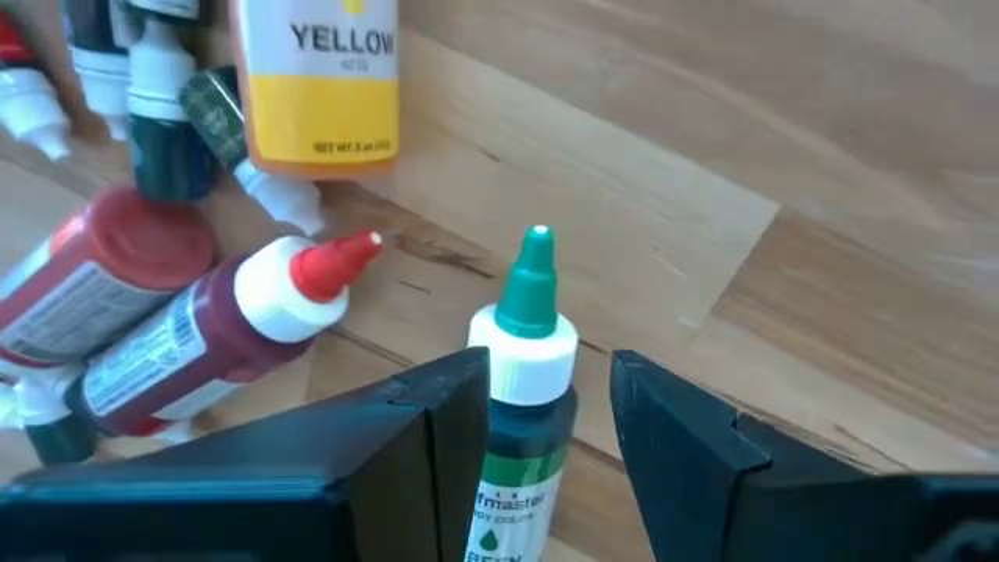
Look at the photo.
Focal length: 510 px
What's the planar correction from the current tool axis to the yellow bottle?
left by 50 millimetres, up by 58 millimetres
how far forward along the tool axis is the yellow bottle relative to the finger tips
roughly 16 millimetres
